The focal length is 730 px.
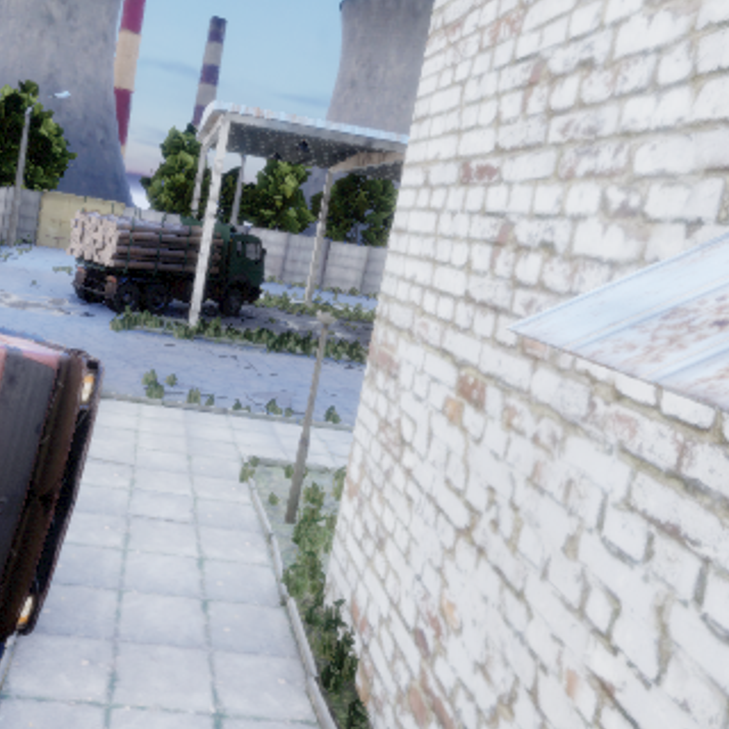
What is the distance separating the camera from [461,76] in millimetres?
7275

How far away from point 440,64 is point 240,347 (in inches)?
708

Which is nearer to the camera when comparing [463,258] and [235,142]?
[463,258]

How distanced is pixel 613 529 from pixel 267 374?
17.7 meters

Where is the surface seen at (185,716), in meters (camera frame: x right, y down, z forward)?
(-1.70, 3.19, 6.90)

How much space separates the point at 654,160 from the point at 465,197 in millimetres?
2532

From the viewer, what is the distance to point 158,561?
373 inches

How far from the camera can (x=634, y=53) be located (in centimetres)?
472

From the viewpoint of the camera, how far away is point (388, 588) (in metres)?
7.52

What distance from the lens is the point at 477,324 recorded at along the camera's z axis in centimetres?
635

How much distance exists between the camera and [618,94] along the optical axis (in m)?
4.83

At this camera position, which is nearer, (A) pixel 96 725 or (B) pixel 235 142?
(A) pixel 96 725

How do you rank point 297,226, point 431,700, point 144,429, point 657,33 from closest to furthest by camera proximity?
point 657,33 → point 431,700 → point 144,429 → point 297,226

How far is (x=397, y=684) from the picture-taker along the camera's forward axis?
278 inches

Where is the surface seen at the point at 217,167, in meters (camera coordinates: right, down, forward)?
(-5.28, -7.06, 24.84)

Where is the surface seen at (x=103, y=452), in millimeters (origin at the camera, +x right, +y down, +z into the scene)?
(-4655, 1528, 12513)

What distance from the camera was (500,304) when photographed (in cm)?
601

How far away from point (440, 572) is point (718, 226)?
3.66 m

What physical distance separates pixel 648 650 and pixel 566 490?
3.37 feet

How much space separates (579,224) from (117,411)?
1225 centimetres

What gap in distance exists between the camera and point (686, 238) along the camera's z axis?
4161 millimetres

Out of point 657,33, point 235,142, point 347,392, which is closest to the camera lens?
point 657,33

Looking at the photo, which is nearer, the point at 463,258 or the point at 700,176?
the point at 700,176
